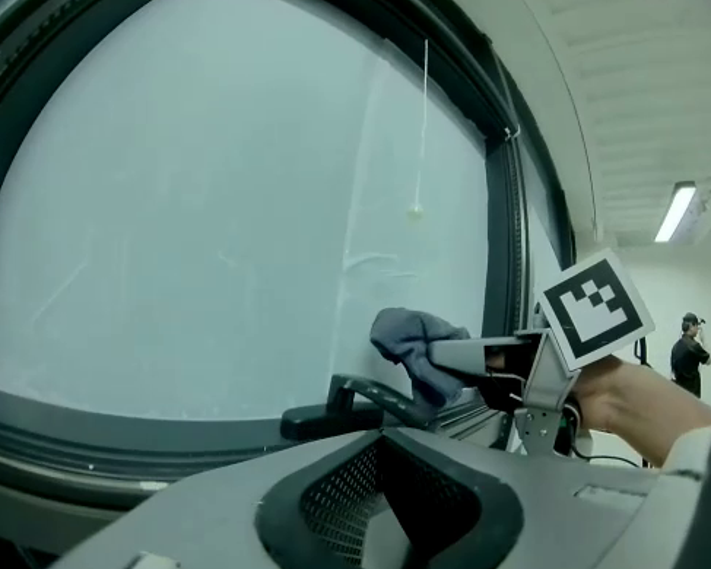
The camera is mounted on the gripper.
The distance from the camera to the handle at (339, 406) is 19.6 cm.
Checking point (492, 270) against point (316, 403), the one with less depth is point (316, 403).
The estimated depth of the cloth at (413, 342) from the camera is 22.9 cm.
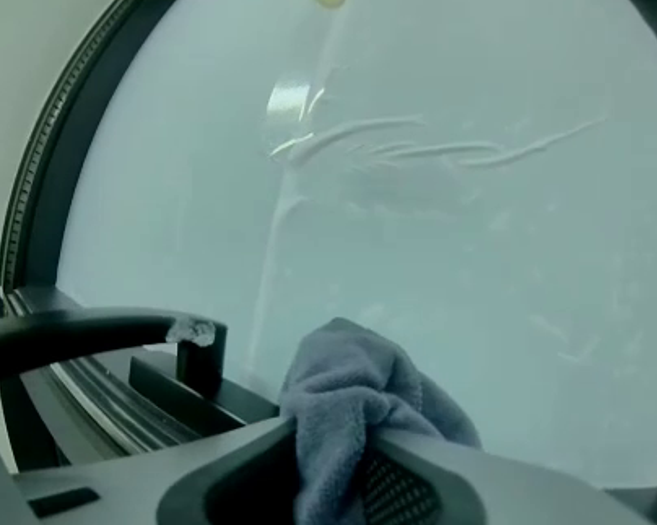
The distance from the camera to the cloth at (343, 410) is 8.2 cm.
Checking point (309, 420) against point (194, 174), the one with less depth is point (309, 420).
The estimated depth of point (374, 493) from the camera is 6.9 cm.
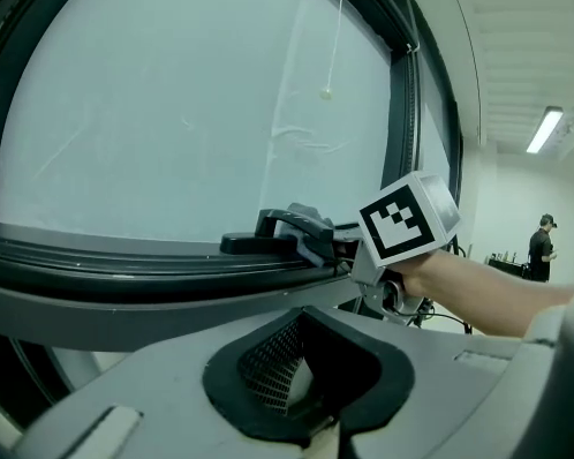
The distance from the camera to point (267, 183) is 27.4 cm.
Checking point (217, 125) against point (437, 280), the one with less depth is point (437, 280).
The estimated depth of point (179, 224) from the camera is 21.2 cm.
